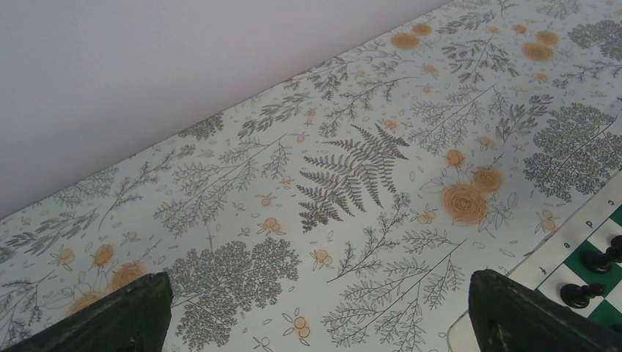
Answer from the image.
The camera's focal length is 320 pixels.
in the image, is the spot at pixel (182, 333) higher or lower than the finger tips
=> Lower.
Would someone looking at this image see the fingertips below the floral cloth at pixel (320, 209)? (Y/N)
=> Y.
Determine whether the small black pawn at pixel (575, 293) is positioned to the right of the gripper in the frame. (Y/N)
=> Y.
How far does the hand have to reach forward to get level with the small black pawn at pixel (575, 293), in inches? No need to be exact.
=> 5 in.
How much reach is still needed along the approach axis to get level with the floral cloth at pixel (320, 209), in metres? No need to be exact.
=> 0.20 m.
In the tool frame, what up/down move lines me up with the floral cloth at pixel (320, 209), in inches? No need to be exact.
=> Down 4 in.
